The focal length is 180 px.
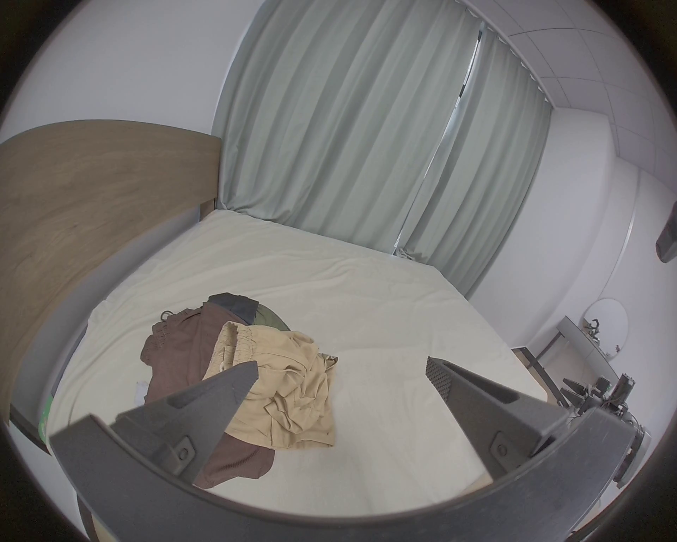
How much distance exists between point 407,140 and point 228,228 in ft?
4.26

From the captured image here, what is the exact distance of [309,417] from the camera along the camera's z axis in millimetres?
305

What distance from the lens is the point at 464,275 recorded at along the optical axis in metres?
1.76

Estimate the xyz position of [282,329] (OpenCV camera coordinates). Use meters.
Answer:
(-0.153, 0.160, 0.478)

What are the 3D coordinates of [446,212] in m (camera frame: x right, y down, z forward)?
(0.930, -0.502, 1.383)

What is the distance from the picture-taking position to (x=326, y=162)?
1123mm

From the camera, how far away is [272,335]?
364 millimetres

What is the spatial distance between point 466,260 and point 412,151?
1.24m

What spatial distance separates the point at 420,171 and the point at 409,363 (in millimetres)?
1295

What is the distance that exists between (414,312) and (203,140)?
1398 millimetres

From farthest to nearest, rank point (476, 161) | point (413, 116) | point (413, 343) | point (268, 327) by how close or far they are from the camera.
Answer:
point (476, 161) > point (413, 116) > point (413, 343) > point (268, 327)

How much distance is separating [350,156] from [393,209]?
514 millimetres

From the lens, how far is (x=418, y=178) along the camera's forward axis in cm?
122.1

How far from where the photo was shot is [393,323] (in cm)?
72.1

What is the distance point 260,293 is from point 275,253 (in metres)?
0.31

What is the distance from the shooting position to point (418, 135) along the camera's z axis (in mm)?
1056

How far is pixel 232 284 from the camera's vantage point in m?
0.58

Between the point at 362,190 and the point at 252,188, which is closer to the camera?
the point at 252,188

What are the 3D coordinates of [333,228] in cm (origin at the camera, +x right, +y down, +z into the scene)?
(-3.7, -32.4, 137.3)

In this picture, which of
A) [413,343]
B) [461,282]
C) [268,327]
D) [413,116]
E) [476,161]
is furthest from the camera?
[461,282]

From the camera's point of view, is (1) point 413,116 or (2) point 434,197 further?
(2) point 434,197

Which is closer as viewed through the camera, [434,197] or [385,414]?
[385,414]

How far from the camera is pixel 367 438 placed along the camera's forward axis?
321 mm
